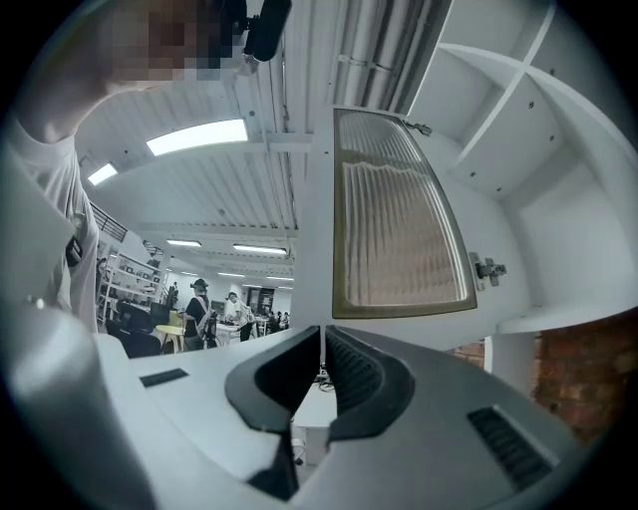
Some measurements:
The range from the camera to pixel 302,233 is 0.2 m.
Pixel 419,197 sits 0.2 m from the camera.
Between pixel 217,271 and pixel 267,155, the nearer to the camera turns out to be pixel 267,155.
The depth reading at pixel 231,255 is 3.4 m.
